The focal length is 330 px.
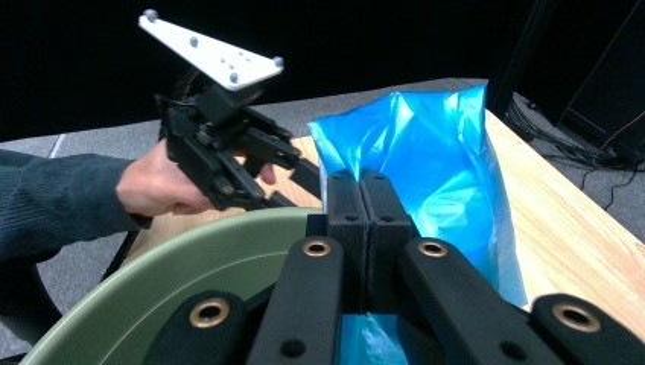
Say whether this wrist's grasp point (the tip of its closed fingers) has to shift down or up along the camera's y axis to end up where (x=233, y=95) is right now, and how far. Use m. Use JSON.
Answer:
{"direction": "up", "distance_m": 0.066}

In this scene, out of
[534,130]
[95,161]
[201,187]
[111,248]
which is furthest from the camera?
[534,130]

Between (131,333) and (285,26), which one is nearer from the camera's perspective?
(131,333)

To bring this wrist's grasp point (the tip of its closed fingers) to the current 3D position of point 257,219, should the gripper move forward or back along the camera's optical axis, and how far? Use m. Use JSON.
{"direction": "forward", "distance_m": 0.064}

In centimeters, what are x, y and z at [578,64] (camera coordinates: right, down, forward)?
(99.1, -45.3, 126.5)

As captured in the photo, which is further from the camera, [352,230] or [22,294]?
[22,294]

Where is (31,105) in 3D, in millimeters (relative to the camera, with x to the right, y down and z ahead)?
(-1009, -265, 1140)

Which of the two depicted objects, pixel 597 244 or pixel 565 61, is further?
pixel 565 61

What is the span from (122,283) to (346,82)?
1399mm

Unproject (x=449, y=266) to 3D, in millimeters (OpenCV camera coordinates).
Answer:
(25, 17, 65)

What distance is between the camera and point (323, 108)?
4.844ft

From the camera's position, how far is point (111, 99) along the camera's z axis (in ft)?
3.96

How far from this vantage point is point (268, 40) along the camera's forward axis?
4.069ft

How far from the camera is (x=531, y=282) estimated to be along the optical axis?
36.2 centimetres

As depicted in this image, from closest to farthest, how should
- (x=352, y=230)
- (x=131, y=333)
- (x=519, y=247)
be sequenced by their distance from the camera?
(x=352, y=230)
(x=131, y=333)
(x=519, y=247)

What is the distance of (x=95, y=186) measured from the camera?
276mm

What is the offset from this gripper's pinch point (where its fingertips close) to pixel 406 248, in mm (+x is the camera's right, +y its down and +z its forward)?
(9, 8, -41)

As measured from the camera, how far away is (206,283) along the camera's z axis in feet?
0.61

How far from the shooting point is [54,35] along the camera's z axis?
102.4cm

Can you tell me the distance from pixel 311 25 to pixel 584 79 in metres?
1.07

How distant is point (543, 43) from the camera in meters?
1.35

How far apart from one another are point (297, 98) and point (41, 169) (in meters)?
1.21

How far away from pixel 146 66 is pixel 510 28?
1.36m

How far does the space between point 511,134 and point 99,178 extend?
57.8cm

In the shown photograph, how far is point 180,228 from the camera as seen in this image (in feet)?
1.36

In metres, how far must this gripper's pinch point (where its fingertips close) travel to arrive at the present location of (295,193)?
0.35

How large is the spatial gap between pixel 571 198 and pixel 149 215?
515 mm
